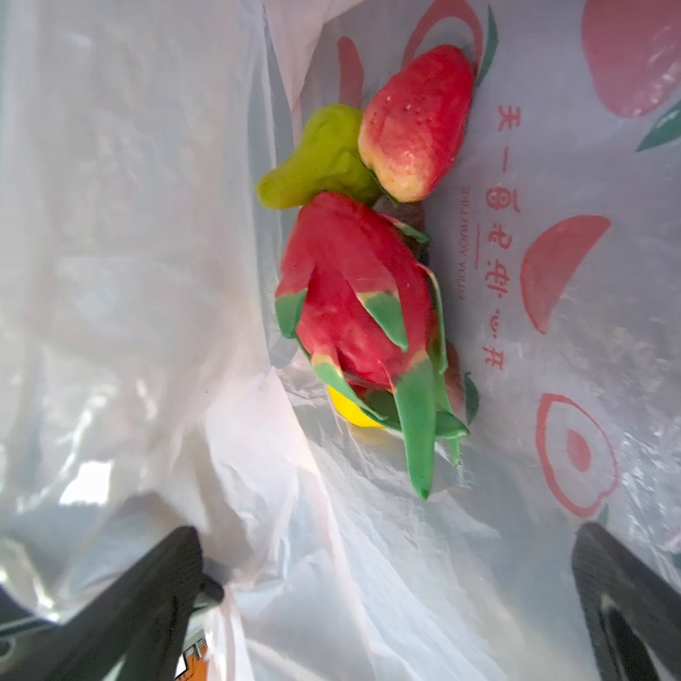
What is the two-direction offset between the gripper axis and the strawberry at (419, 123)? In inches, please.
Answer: right by 0.9, then up by 3.5
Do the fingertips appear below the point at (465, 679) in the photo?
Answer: nope
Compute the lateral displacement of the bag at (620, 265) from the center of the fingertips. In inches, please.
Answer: right by 4.3
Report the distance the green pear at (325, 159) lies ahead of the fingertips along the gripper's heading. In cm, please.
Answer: 20.5
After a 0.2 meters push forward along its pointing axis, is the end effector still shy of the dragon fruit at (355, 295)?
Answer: nope
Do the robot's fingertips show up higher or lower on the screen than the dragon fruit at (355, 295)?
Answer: lower
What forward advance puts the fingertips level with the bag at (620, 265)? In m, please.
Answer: 0.102
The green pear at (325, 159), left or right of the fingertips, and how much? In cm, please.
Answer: left by 3.2
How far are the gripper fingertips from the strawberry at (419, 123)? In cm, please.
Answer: 18.5
